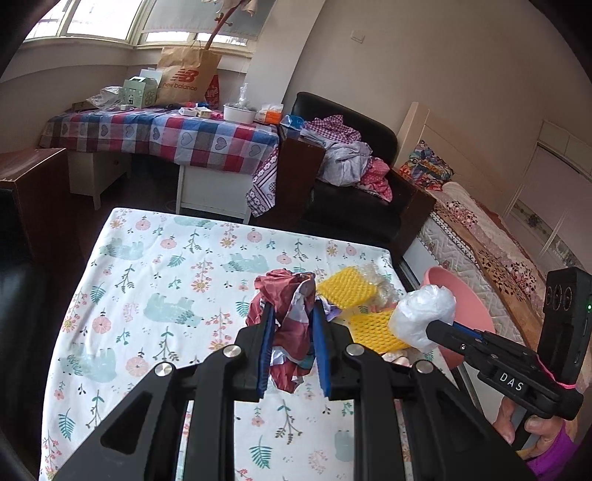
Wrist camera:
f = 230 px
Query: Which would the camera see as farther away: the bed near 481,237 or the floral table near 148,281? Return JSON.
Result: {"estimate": "bed"}
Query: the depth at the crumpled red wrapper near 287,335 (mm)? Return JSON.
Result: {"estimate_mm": 116}
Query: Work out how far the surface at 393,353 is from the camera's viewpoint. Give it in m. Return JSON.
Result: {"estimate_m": 0.24}
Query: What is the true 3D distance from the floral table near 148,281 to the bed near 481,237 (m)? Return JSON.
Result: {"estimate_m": 1.49}
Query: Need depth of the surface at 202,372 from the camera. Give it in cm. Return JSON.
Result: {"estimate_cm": 6}
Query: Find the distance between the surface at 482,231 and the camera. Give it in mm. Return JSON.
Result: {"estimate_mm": 1021}
